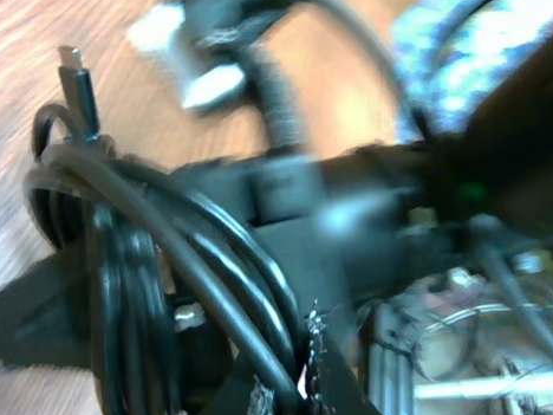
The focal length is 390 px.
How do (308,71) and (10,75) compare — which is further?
(308,71)

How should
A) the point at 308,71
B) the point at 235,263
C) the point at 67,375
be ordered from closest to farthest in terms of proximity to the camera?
the point at 235,263 < the point at 67,375 < the point at 308,71

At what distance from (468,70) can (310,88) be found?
0.490 meters

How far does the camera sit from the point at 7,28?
0.258 metres

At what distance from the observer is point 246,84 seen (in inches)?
5.15

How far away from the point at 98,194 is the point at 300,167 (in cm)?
5.1

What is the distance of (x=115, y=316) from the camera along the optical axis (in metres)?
0.101

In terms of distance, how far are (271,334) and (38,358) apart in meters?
0.077

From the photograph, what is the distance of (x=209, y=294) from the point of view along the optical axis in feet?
0.249

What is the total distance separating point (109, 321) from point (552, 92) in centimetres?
11.8

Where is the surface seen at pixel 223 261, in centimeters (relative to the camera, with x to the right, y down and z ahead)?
(-1.2, 1.2, 8.9)

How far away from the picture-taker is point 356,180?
0.130 meters

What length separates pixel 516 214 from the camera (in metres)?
0.114

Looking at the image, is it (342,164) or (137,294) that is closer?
(137,294)

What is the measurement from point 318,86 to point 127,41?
0.230m

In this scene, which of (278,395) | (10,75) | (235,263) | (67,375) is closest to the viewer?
(278,395)

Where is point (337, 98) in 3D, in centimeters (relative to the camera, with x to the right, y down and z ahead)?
(7.8, -13.8, 48.4)

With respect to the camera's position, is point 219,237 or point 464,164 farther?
point 464,164

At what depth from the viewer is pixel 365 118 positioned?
1.670ft

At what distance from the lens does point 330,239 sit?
122mm

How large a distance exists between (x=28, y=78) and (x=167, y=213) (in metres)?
0.224

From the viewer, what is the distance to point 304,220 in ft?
0.338

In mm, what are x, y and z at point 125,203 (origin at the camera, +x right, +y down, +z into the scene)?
(-33, -1, 88)
